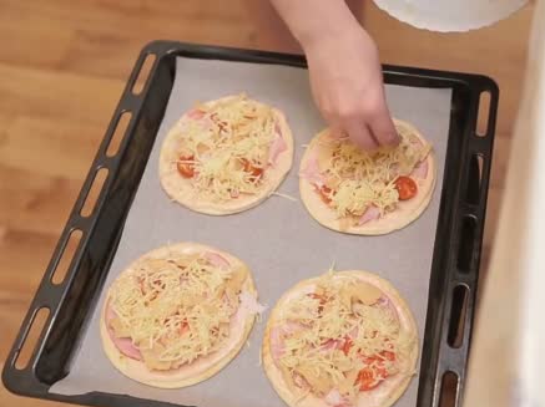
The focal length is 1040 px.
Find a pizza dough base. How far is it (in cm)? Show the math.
Position in the image: (193, 367)
Opposite edges: (135, 380), (248, 270)
Size in pixels = sqrt((248 - 135)^2 + (380 - 270)^2) = 158 px
Physical size ≈ 14.3 cm
Distance = focal length * physical size / size in pixels = 1040 * 14.3 / 158 = 94.1 cm
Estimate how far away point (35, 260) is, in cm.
125.0
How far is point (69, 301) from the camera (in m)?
0.943
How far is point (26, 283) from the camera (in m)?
1.236
